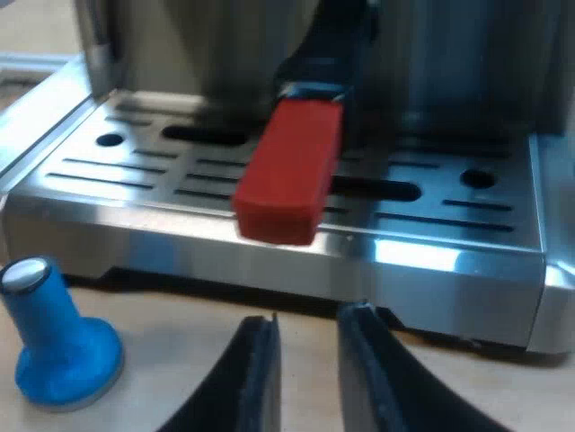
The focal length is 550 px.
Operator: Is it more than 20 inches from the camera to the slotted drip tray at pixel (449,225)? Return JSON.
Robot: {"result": false}
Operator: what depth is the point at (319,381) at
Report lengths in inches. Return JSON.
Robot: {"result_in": 10.6}
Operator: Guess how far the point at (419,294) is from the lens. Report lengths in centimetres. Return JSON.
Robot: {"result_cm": 26.0}
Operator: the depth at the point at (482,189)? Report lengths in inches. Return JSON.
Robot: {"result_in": 11.3}
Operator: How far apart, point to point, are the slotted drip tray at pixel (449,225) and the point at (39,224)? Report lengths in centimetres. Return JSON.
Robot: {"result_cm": 21.7}
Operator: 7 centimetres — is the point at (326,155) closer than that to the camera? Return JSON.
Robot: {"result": false}
